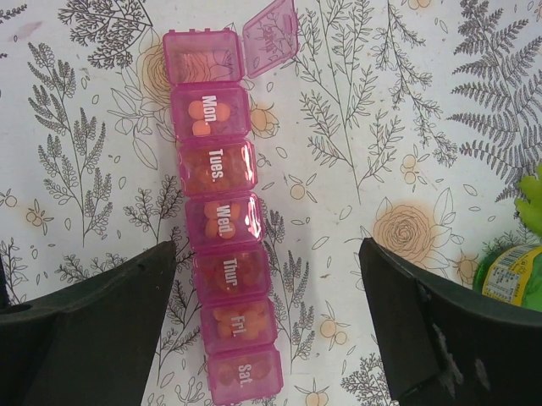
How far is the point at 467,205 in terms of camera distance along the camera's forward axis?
22.3 cm

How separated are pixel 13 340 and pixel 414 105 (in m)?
0.226

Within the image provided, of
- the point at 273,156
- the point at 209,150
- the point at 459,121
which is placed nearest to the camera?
the point at 209,150

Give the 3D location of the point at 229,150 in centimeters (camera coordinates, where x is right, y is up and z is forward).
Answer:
(-2.1, 2.9, 17.2)

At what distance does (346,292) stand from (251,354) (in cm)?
7.2

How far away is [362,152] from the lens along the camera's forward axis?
0.685 feet

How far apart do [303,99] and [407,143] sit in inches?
2.90

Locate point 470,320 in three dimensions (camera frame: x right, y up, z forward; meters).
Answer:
(0.041, -0.024, 0.068)

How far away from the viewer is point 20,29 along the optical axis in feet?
0.570

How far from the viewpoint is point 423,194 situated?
8.56 inches

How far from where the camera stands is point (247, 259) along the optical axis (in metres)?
0.176

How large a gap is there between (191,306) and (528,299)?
18.9 centimetres

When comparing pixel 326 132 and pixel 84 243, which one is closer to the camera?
pixel 84 243

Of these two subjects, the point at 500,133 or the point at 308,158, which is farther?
the point at 500,133

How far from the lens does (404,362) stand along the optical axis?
0.101 meters

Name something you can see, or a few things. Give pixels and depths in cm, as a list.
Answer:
- fern-printed cloth (381, 110): 21.0 cm
- pill organizer (225, 220): 17.3 cm
- glossy green bottle (508, 275): 19.6 cm

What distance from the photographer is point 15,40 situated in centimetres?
17.4

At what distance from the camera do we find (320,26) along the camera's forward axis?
20.1 centimetres
